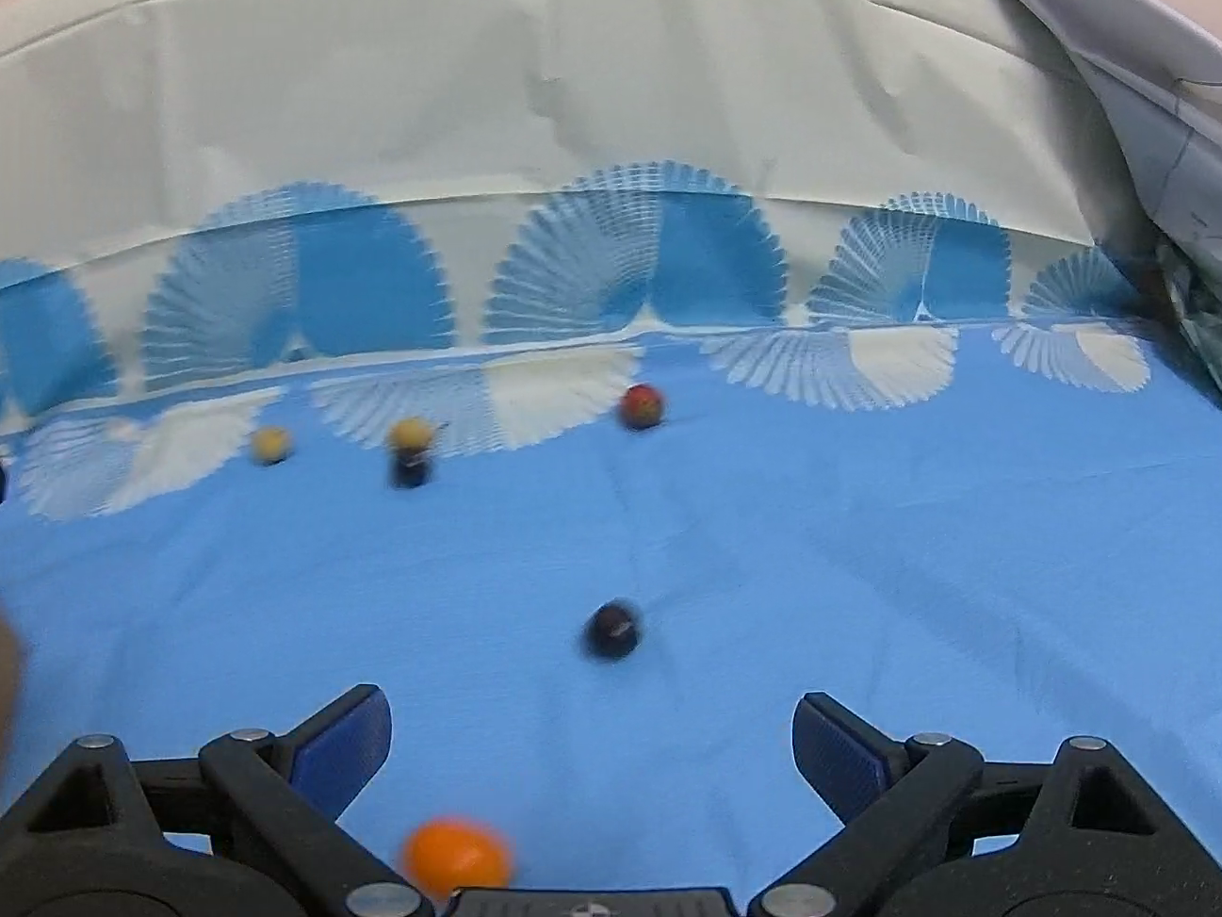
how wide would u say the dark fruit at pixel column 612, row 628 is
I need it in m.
0.028 metres
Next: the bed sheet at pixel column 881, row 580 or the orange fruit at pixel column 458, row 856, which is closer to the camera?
the orange fruit
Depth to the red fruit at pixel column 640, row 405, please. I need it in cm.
47.8 centimetres
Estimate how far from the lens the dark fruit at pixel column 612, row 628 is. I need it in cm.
33.3 centimetres
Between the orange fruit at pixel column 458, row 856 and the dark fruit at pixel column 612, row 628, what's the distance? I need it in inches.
5.4 inches
